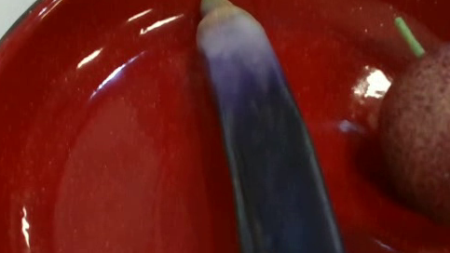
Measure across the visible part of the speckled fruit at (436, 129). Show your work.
Real size: about 5.9 cm
Opposite edges: (436, 49), (436, 220)
Size in pixels = 220 - 49 = 171 px
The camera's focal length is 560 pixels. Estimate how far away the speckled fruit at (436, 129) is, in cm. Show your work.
Distance = focal length * real size / size in pixels = 560 * 5.9 / 171 = 19.3 cm
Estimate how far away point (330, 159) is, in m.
0.24
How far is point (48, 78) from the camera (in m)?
0.25
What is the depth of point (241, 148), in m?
0.20
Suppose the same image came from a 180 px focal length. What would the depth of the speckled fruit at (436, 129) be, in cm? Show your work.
Distance = focal length * real size / size in pixels = 180 * 5.9 / 171 = 6.2 cm
